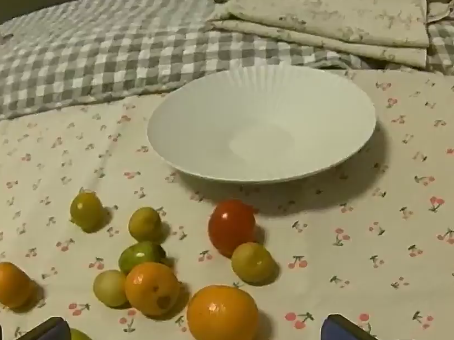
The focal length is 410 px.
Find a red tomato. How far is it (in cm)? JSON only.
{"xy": [232, 222], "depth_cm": 28.5}
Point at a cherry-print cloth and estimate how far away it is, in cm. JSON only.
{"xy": [426, 239], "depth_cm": 26.7}
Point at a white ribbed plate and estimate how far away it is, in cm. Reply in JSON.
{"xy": [251, 125], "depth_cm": 41.6}
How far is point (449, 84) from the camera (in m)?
0.38
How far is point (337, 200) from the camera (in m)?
0.32
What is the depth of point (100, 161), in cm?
41.7
